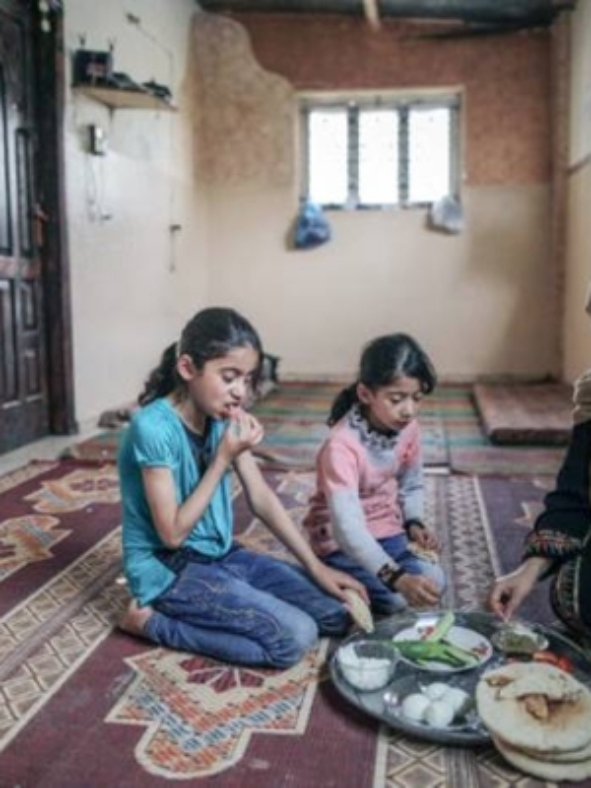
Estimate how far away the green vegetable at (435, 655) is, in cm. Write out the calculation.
Edges: (394, 646), (476, 657)
Physical size ~ 16.9 cm
Apparent size = sqrt((476 - 394)**2 + (657 - 646)**2) = 83 px
Focal length ~ 840 px
Distance from the camera = focal length * physical size / apparent size = 840 * 16.9 / 83 = 171.0 cm
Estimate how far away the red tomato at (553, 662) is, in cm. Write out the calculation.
Edges: (535, 654), (572, 667)
Physical size ~ 8.1 cm
Apparent size = sqrt((572 - 535)**2 + (667 - 654)**2) = 39 px
Distance from the camera = focal length * physical size / apparent size = 840 * 8.1 / 39 = 174.5 cm
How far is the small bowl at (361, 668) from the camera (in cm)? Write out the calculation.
Edges: (332, 660), (398, 660)
Physical size ~ 13.1 cm
Apparent size = 398 - 332 = 66 px
Distance from the camera = focal length * physical size / apparent size = 840 * 13.1 / 66 = 166.7 cm
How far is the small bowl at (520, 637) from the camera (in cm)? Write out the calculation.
Edges: (498, 626), (545, 650)
Physical size ~ 11.1 cm
Apparent size = sqrt((545 - 498)**2 + (650 - 626)**2) = 53 px
Distance from the camera = focal length * physical size / apparent size = 840 * 11.1 / 53 = 175.9 cm
